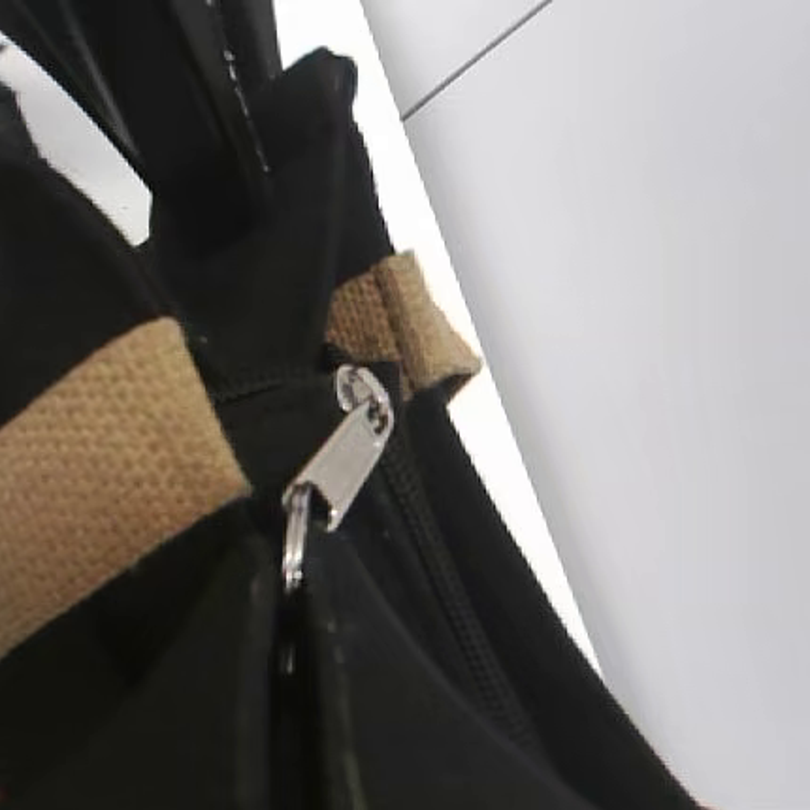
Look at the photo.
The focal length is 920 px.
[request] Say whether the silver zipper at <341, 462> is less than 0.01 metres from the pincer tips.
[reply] No.
